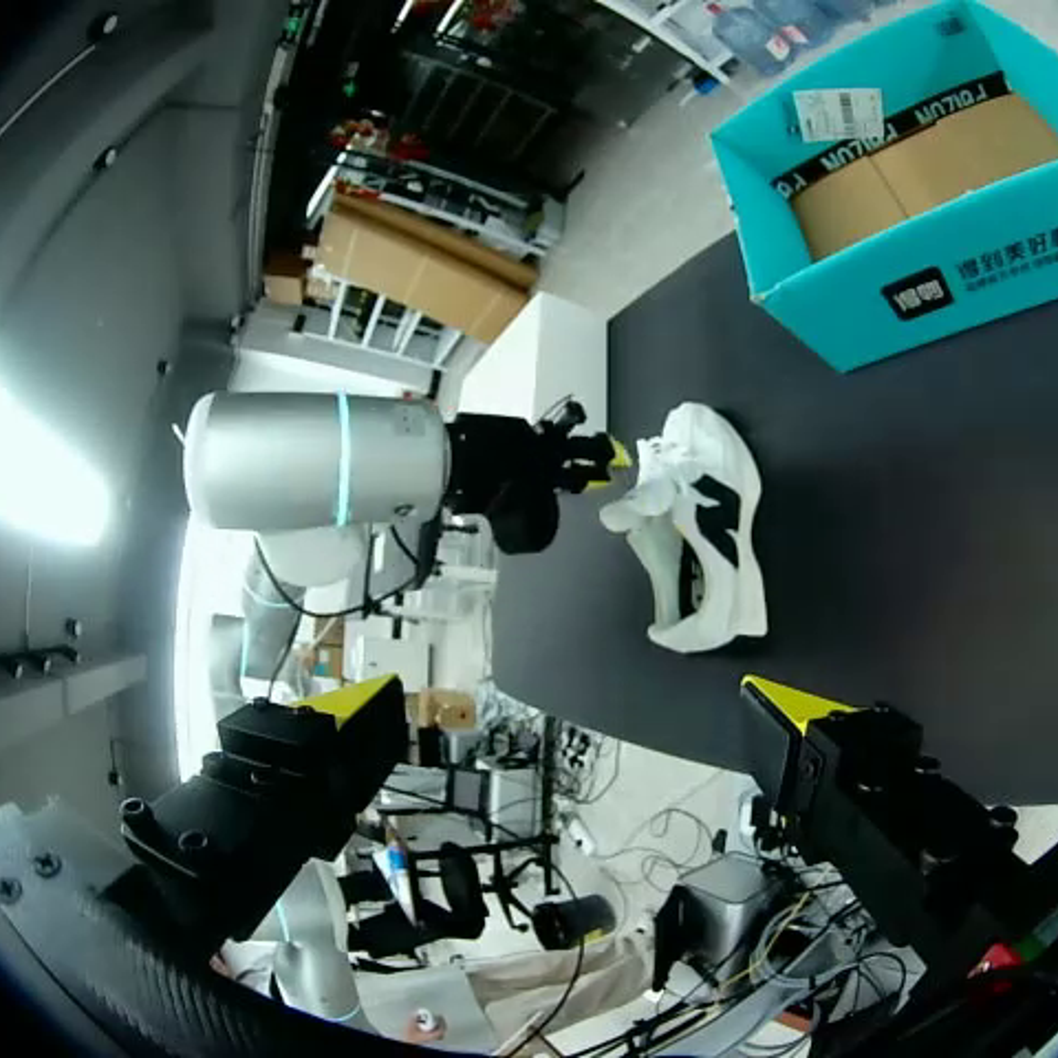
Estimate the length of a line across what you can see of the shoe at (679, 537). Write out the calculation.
True size ~ 14.0 cm
Endpoints: (637, 555), (757, 505)
Apparent size = sqrt((757 - 637)**2 + (555 - 505)**2) = 130 px
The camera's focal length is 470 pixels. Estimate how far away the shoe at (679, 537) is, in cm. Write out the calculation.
Distance = focal length * true size / apparent size = 470 * 14.0 / 130 = 50.6 cm
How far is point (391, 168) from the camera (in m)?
2.452
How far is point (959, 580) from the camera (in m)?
0.284
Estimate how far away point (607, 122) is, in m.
2.838
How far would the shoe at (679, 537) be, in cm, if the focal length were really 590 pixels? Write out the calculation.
Distance = focal length * true size / apparent size = 590 * 14.0 / 130 = 63.5 cm
